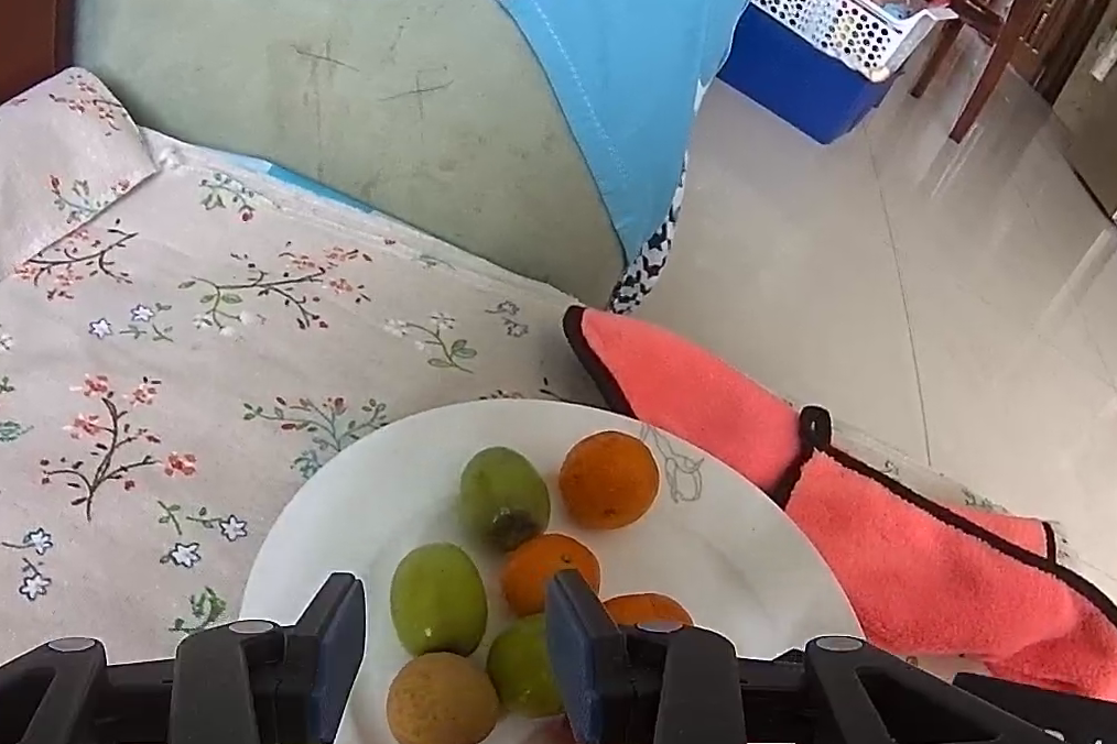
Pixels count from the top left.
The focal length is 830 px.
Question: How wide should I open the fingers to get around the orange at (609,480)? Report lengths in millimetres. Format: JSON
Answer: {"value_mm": 33}

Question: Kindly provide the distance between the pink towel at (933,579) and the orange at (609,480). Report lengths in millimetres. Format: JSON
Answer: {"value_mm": 141}

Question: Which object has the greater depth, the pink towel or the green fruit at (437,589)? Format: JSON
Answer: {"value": "pink towel"}

